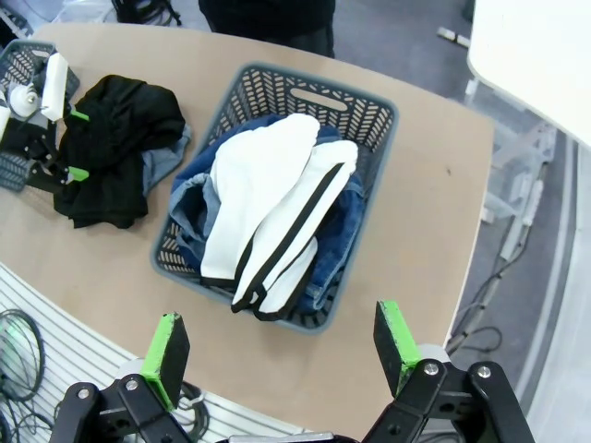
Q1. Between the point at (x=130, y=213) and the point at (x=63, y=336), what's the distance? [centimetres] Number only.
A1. 42.4

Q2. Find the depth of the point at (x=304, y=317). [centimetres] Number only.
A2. 38.0

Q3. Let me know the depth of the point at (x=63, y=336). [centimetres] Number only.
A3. 61.0

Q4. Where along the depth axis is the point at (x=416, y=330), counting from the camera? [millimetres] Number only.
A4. 462

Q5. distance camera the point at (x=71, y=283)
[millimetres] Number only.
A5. 492

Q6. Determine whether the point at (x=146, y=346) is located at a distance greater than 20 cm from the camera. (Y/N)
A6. Y.

